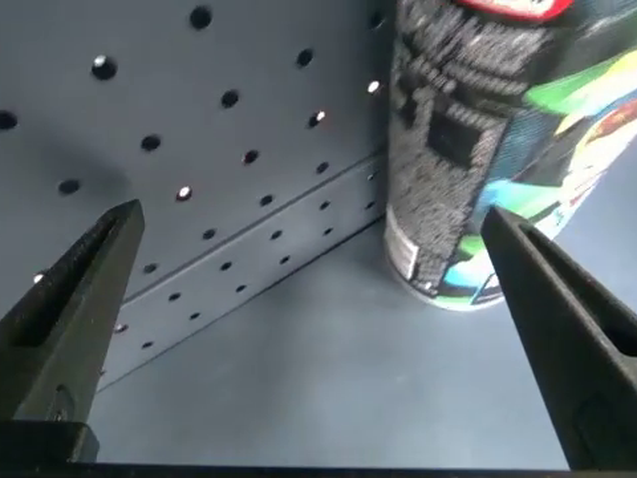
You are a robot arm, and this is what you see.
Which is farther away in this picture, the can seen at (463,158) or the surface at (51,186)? I'd go with the can seen at (463,158).
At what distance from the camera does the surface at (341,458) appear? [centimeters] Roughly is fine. 18 centimeters, roughly.
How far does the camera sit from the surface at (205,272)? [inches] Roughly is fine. Estimated at 7 inches.
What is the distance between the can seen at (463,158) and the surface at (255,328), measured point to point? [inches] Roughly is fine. Just about 5 inches.
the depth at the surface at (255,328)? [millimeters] Around 204 millimeters.
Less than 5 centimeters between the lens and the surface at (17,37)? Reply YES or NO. NO
